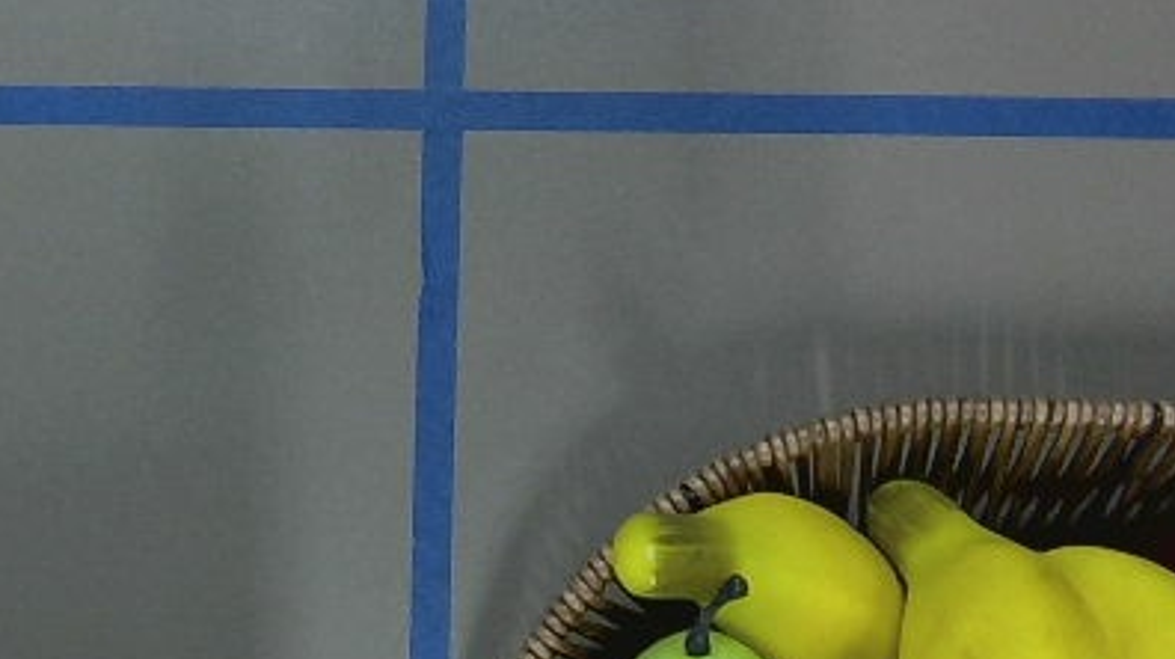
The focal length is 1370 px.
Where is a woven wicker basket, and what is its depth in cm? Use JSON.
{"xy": [1054, 470], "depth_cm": 31.4}
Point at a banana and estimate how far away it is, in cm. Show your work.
Position in the image: (823, 604)
Endpoints: (751, 645), (848, 521)
Span in pixels = √((848 - 751)² + (645 - 521)²) = 157 px
True span ≈ 3.5 cm
Depth = focal length · true span / span in pixels = 1370 · 3.5 / 157 = 30.5 cm
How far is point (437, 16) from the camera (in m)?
0.348
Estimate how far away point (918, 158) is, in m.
0.344
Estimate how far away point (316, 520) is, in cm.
34.7
